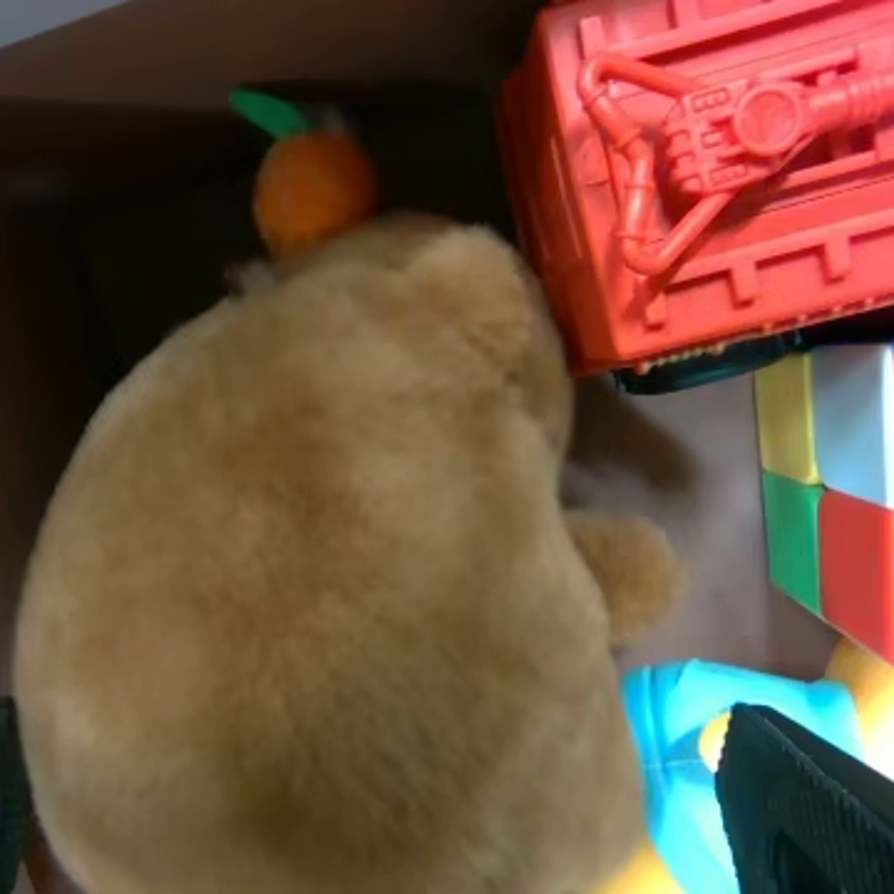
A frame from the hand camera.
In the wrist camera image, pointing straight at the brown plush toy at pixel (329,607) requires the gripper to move up.
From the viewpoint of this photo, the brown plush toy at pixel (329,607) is four inches away.
